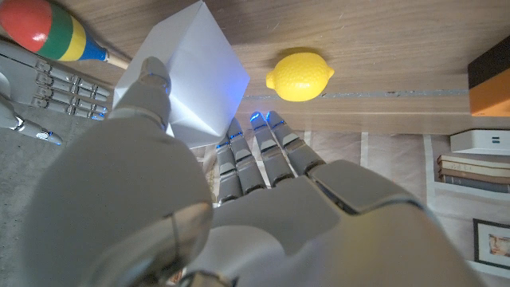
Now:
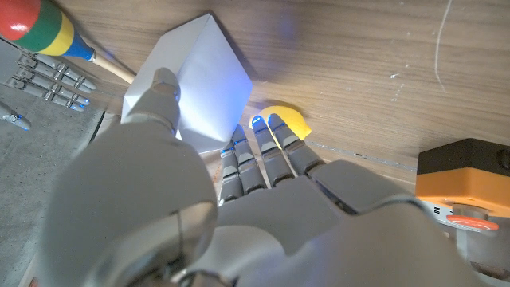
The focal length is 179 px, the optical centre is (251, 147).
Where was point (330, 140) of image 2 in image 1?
[355, 84]
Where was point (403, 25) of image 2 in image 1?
out of view
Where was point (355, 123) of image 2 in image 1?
[384, 48]
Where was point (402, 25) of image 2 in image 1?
out of view
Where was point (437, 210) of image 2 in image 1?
[493, 140]
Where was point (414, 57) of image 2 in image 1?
out of view
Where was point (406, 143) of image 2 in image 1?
[449, 55]
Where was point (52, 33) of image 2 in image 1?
[67, 37]
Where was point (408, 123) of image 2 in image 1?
[452, 22]
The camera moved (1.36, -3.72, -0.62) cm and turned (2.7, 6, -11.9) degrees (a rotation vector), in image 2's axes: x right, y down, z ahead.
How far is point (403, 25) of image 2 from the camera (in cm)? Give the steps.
Same point in image 1: out of view, so can't triangulate
Depth ≈ 11.7 cm
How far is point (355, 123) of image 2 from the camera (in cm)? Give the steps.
Same point in image 1: (384, 48)
Lens distortion: small, but non-square pixels can throw off triangulation
Depth ≈ 24.8 cm
